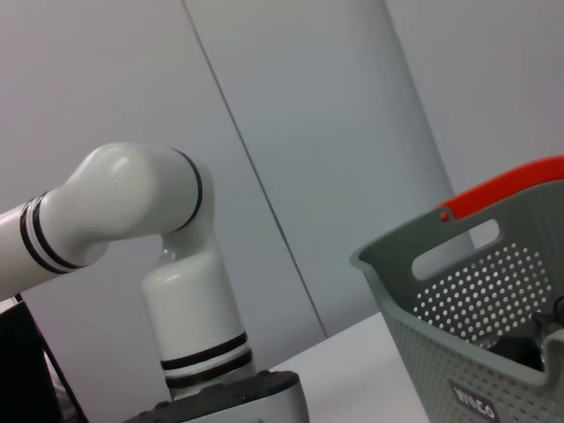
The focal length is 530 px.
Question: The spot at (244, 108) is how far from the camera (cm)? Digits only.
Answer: 79.7

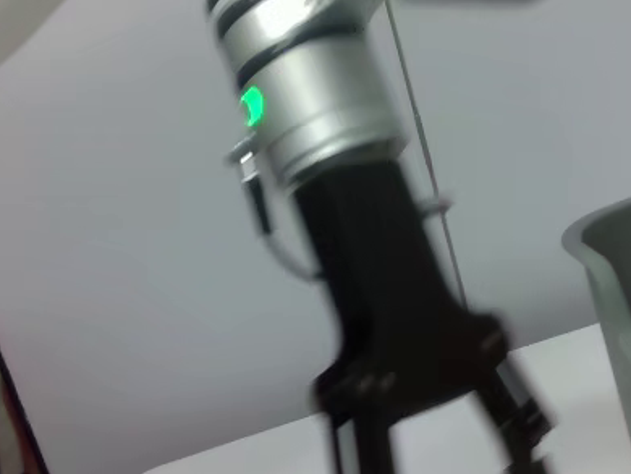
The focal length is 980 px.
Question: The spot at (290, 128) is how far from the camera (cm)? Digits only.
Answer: 41.0

